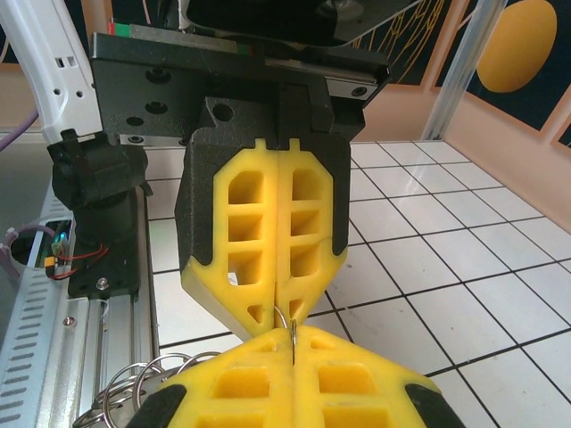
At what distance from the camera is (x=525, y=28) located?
0.705m

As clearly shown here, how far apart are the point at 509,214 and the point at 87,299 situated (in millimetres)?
691

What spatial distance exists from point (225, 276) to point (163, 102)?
5.8cm

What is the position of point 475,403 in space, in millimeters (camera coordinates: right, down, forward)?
(191, 187, 351)

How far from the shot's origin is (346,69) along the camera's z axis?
5.25 inches

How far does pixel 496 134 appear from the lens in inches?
30.94

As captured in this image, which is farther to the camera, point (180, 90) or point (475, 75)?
point (475, 75)

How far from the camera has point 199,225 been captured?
0.100m

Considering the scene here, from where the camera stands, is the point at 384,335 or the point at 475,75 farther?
the point at 475,75

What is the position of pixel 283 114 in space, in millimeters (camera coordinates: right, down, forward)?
(-1, -32, 110)

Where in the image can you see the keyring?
(135,389)

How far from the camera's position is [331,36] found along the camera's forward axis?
104 millimetres

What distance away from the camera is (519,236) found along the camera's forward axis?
23.42 inches

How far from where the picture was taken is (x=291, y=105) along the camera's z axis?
11.2 cm

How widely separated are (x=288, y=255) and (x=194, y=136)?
0.045m

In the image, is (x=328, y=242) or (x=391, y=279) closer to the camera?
(x=328, y=242)

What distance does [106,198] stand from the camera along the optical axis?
37.8 cm

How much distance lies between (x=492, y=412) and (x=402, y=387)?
377 millimetres
